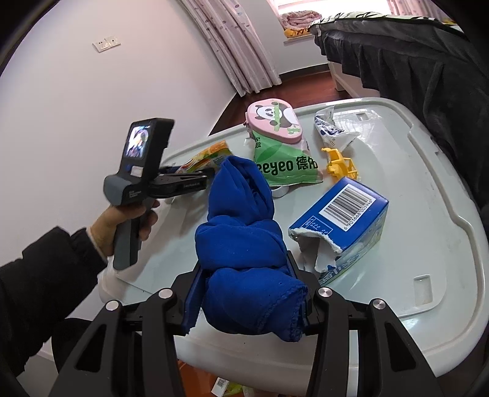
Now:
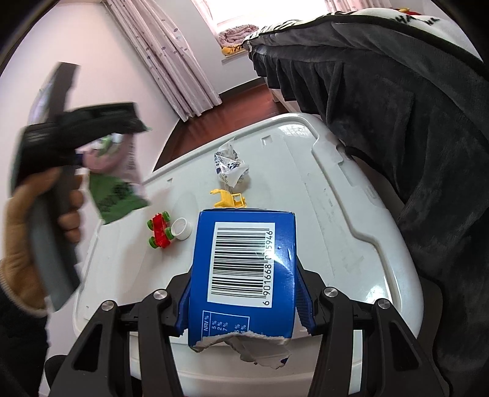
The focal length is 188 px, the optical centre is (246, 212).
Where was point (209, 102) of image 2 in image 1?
[268, 81]
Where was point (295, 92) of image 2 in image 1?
[379, 81]
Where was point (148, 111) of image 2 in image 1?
[206, 79]
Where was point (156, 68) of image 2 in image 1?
[215, 40]
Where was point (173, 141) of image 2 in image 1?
[228, 114]
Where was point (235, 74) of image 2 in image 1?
[297, 57]
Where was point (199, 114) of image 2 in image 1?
[257, 90]
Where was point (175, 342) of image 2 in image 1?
hidden
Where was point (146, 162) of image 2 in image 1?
[201, 128]
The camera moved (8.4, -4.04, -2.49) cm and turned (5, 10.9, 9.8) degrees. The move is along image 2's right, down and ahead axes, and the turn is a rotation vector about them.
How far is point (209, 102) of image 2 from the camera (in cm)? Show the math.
Same point in image 1: (268, 81)
Lens distortion: too large to triangulate
Depth by eye ≈ 169.2 cm
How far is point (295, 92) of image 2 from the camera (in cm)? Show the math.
Same point in image 1: (379, 81)
Lens distortion: too large to triangulate
Depth by eye ≈ 39.2 cm
